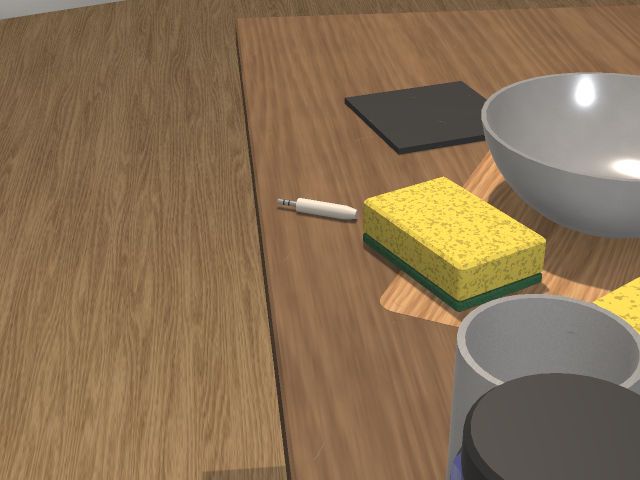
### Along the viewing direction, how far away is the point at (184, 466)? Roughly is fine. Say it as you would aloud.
one hundred fifty-five centimetres

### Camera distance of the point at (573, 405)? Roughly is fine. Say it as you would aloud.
thirty-three centimetres

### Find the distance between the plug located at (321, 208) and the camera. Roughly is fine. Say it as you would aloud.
sixty-eight centimetres

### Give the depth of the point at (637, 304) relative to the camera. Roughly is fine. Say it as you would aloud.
fifty-four centimetres

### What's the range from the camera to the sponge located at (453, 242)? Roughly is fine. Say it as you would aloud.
sixty centimetres

